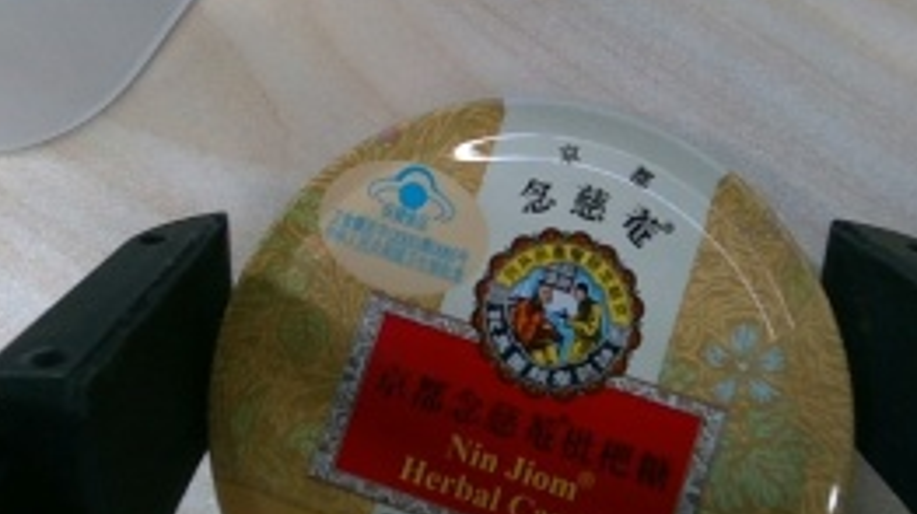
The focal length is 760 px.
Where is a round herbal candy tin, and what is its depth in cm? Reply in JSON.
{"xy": [533, 386], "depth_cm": 8.3}
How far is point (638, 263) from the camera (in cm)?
8.4
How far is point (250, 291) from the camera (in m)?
0.078
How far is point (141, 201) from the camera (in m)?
0.111
